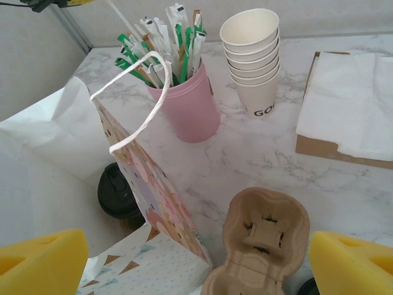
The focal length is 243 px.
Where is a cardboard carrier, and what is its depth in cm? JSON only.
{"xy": [263, 237], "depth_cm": 34.7}
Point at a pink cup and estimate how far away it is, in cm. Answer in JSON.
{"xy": [184, 107], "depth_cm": 42.9}
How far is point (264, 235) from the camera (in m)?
0.349
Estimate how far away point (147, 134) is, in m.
0.569
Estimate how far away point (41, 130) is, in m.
0.296
